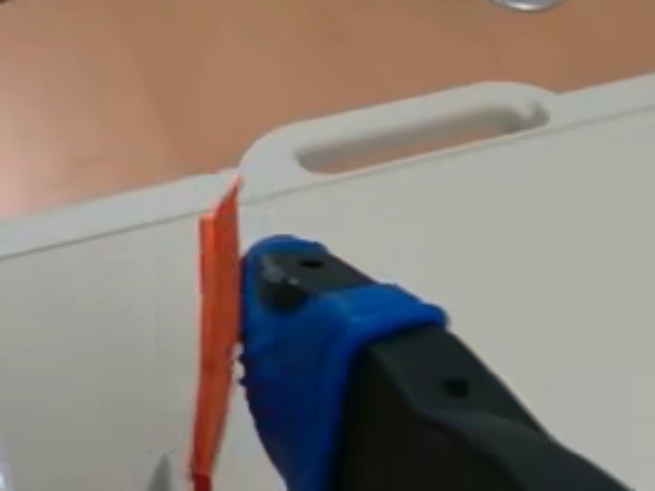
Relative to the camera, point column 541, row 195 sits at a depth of 37.3 centimetres.
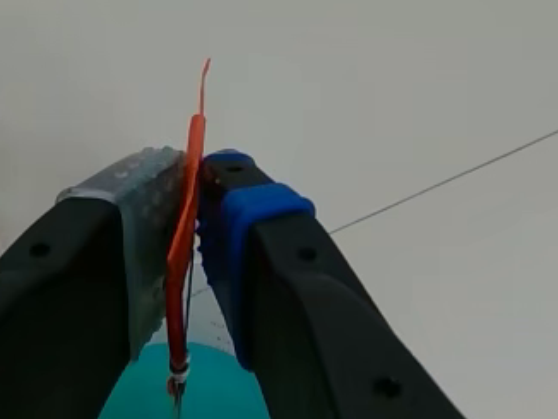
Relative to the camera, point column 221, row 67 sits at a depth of 33.5 centimetres.
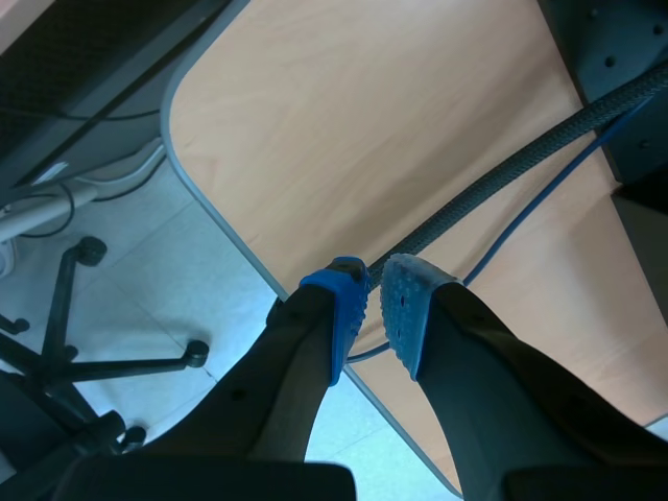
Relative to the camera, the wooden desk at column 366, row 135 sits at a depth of 26.1 centimetres.
